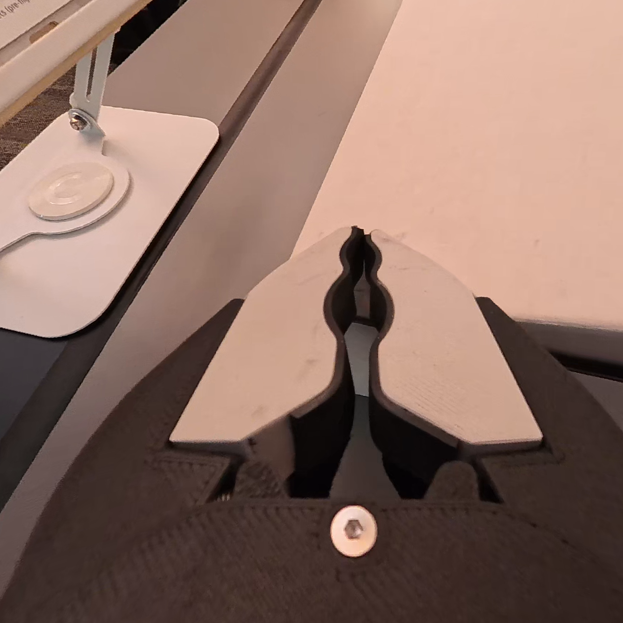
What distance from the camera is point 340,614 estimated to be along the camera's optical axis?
4.8 centimetres

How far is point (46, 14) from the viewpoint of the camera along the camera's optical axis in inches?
7.53

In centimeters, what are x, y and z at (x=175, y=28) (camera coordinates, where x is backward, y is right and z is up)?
(-46.2, -16.6, 35.0)

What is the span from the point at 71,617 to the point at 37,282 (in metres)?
0.30

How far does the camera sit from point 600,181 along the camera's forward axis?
0.374ft

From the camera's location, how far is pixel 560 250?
111 millimetres

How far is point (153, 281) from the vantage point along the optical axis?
29.1 cm

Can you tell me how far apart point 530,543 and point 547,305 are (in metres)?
0.08

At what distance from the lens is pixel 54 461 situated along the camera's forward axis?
24.4 centimetres

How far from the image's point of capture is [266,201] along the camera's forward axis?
312 mm

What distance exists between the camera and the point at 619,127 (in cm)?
11.8

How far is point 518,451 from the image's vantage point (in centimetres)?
6.3

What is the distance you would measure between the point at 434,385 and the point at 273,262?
8.75 inches

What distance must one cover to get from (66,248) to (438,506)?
0.33m

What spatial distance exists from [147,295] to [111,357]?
44mm

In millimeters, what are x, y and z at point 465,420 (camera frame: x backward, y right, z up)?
(-67, 27, -18)

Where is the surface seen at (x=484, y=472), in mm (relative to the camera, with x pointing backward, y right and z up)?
(-61, 27, -25)
